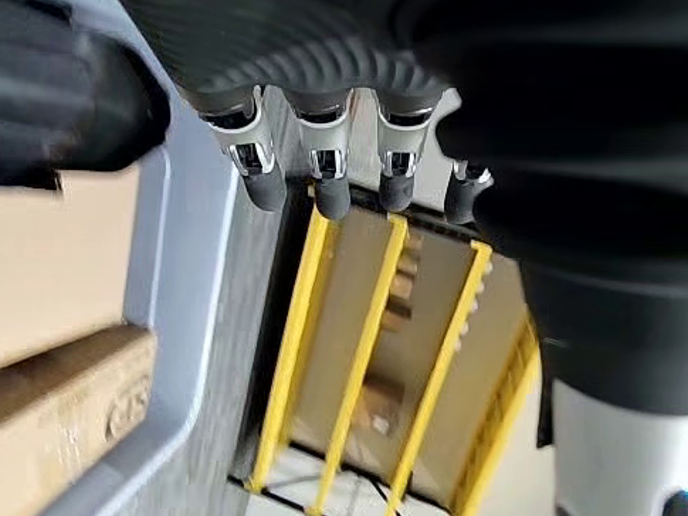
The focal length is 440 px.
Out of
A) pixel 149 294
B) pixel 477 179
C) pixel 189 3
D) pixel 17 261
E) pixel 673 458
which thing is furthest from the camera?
pixel 149 294

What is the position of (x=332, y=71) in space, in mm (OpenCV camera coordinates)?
(-2, -38, 97)

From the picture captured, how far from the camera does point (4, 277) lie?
0.38 metres

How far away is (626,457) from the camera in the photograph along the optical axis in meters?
0.06

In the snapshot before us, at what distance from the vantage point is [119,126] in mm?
450

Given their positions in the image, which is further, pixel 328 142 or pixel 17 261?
pixel 17 261

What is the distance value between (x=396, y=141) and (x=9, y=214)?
355 mm

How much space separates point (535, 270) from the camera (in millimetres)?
68

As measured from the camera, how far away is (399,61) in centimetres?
8.9

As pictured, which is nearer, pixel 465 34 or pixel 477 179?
pixel 465 34

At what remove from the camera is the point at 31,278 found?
401mm

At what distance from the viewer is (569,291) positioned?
6.3 centimetres

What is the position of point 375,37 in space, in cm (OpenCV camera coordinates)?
(0.5, -3.4, 7.4)

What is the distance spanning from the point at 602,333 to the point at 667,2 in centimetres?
3.9

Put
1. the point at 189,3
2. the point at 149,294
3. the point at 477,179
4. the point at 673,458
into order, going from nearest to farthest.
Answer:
1. the point at 673,458
2. the point at 189,3
3. the point at 477,179
4. the point at 149,294

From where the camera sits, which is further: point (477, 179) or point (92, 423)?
point (92, 423)

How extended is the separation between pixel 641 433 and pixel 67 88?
18.08 inches

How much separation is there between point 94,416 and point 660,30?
542mm

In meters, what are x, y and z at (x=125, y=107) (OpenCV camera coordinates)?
(-0.208, -0.142, 0.449)

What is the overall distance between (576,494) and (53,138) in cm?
45.3

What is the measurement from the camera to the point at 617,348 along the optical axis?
60 mm

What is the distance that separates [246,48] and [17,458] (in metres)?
0.44

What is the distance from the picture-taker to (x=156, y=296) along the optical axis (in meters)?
0.54
